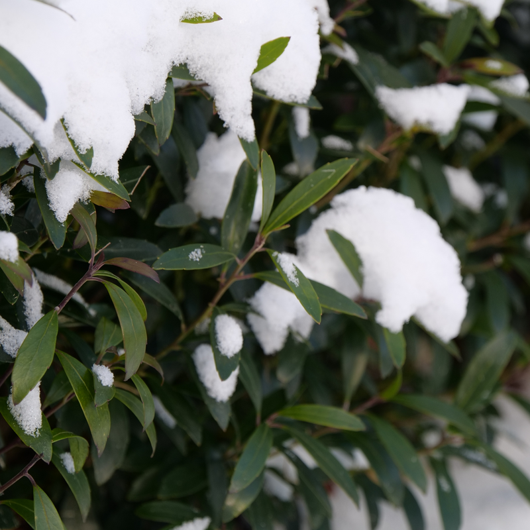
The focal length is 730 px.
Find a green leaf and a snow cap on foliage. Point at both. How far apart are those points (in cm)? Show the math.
Green leaf: at (87, 399), depth ≈ 41.1 cm
Snow cap on foliage: at (390, 259), depth ≈ 51.8 cm
Offset across the image ≈ 20.6 cm
Depth offset = 51.8 - 41.1 = 10.7 cm
Straight-line distance = sqrt(offset across the image^2 + depth offset^2) = sqrt(20.6^2 + 10.7^2) = 23.2 cm
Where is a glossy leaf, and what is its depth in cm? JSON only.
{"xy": [34, 356], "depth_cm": 38.6}
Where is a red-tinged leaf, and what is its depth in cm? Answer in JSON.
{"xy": [134, 267], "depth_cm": 41.1}
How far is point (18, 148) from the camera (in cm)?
38.0
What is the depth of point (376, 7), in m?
0.683
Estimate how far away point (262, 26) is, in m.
0.454
